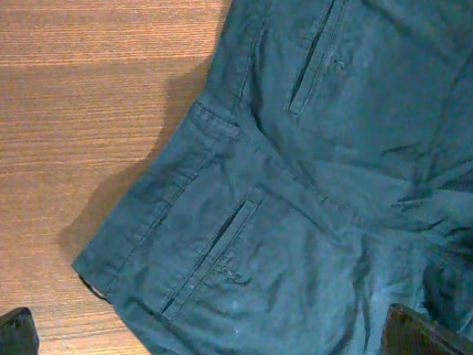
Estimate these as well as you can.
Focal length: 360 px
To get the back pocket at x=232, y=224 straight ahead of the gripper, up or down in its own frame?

Go down.

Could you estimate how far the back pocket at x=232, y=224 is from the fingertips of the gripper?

About 0.264 m from the back pocket at x=232, y=224.

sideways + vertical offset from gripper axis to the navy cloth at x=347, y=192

You'd move 0.139 m to the right and 0.084 m down.

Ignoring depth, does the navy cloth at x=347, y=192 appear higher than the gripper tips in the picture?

Yes.

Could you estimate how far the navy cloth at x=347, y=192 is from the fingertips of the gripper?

About 0.311 m from the navy cloth.

